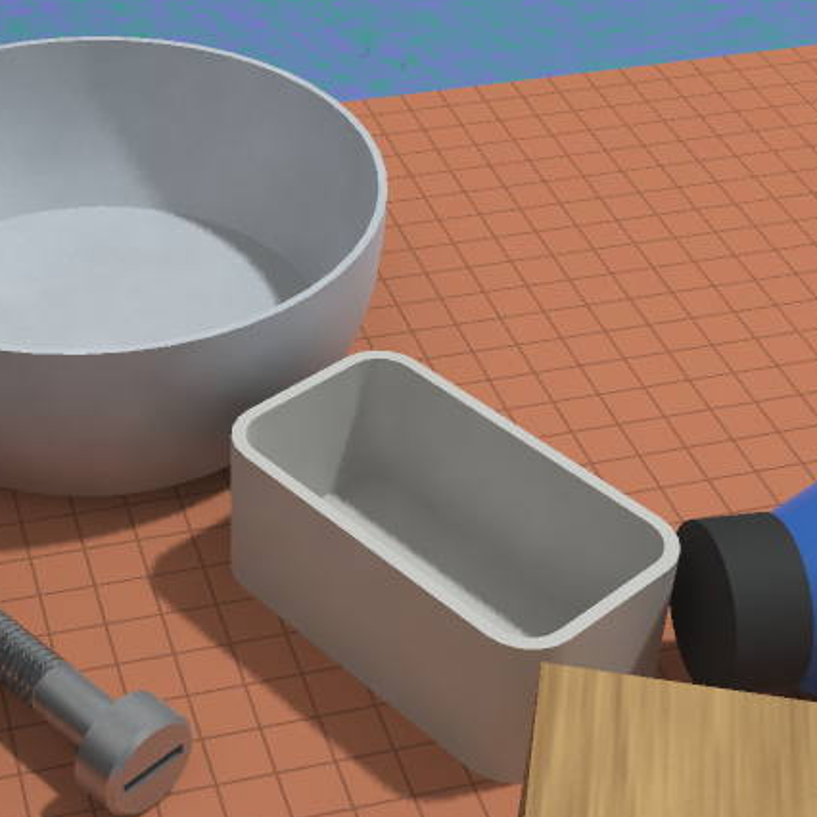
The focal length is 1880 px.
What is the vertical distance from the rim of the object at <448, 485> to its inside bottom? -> around 0.029 m
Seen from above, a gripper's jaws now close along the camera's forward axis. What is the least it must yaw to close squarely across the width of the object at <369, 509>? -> around 45°
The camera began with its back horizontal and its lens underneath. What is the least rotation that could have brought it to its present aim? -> around 52°
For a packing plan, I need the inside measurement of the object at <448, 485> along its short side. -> around 0.038 m
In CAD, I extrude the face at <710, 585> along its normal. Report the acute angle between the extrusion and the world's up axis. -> around 90°
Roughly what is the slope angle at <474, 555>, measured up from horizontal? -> around 1°
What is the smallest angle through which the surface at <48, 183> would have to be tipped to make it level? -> around 64°
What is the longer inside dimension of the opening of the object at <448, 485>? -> around 0.071 m
